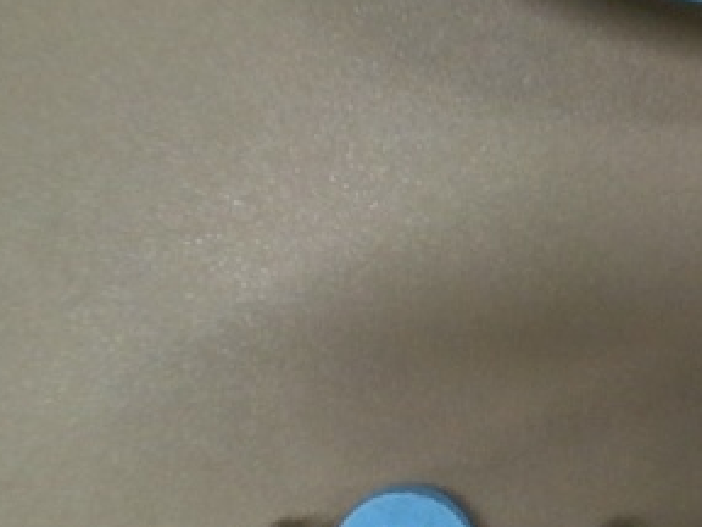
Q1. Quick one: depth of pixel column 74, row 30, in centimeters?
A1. 17.5 centimeters

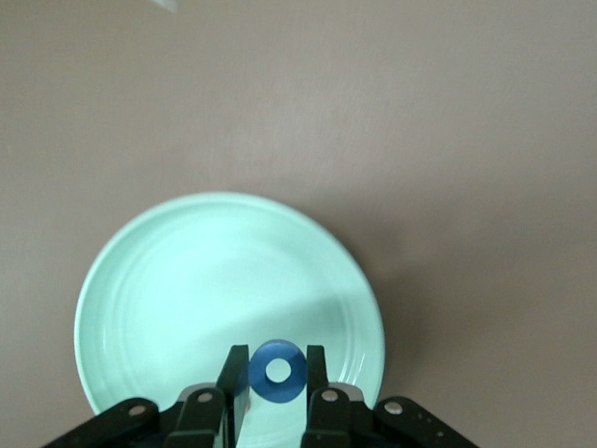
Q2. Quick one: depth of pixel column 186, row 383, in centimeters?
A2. 25.8 centimeters

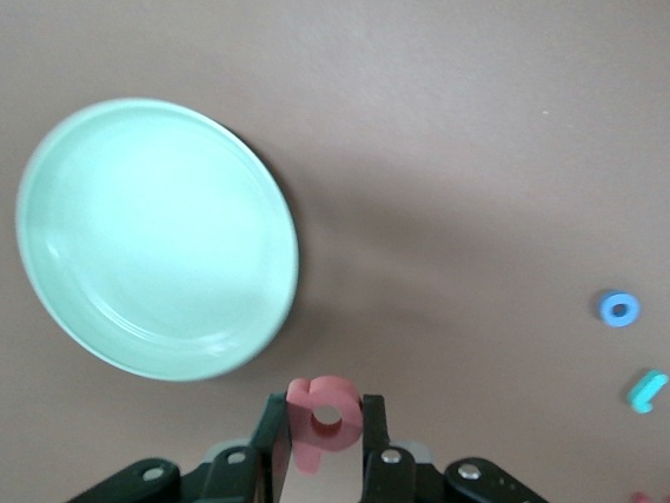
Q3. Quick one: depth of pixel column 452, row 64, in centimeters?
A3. 28.6 centimeters

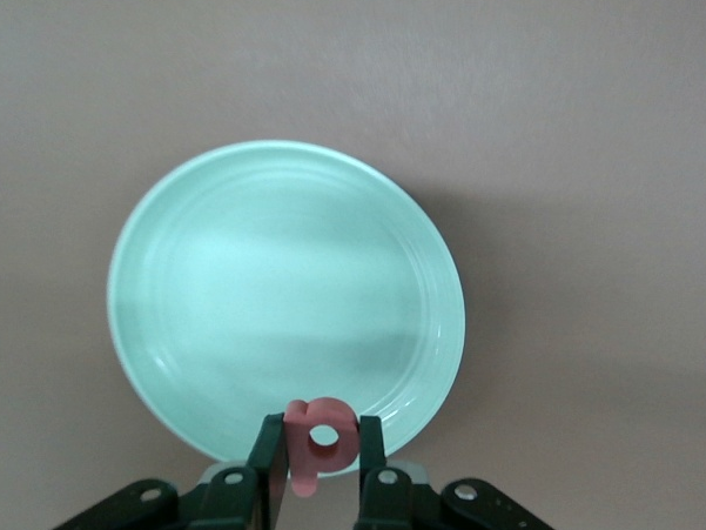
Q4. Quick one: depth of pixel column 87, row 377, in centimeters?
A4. 29.6 centimeters

